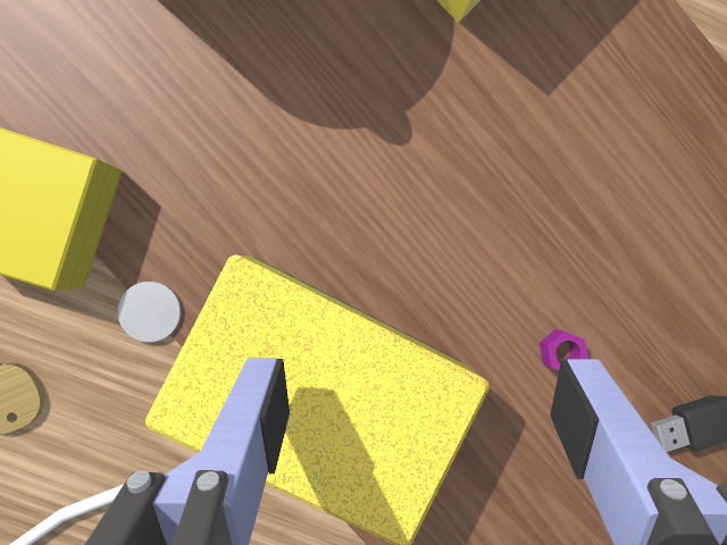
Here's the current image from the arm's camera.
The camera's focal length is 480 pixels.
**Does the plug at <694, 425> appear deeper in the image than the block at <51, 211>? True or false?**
True.

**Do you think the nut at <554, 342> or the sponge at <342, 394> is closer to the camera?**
The sponge.

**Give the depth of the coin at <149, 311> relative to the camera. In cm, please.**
19.3cm.

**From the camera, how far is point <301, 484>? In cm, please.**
16.4cm.

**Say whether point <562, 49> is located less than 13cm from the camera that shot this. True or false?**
False.

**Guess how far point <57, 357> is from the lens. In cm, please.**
19.4cm.

